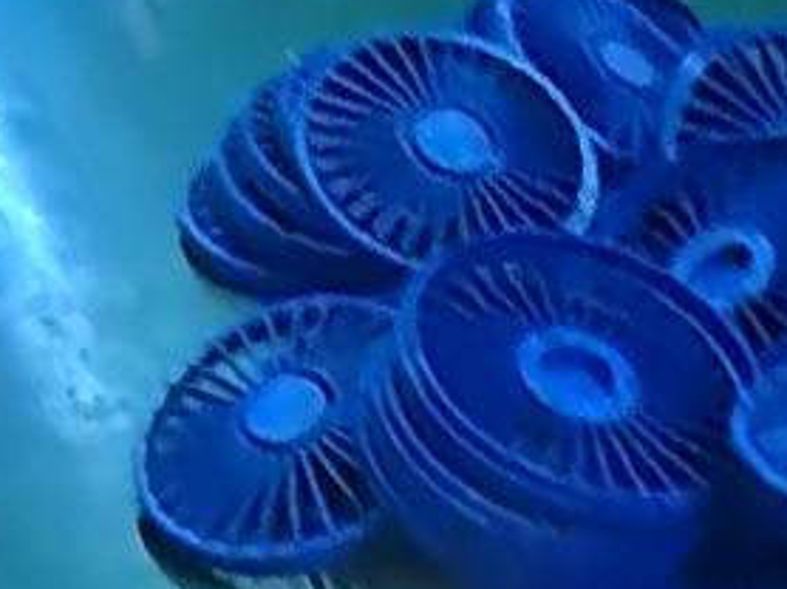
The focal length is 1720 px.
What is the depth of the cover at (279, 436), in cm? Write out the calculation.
Edge pixels: (283, 300), (283, 574)
Real span ~ 7.4 cm
Apparent span = 574 - 300 = 274 px
Depth = focal length * real span / apparent span = 1720 * 7.4 / 274 = 46.5 cm
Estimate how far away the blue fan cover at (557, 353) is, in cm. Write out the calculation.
Edge pixels: (405, 300), (726, 432)
Real span ~ 8.4 cm
Apparent span = sqrt((726 - 405)**2 + (432 - 300)**2) = 347 px
Depth = focal length * real span / apparent span = 1720 * 8.4 / 347 = 41.6 cm
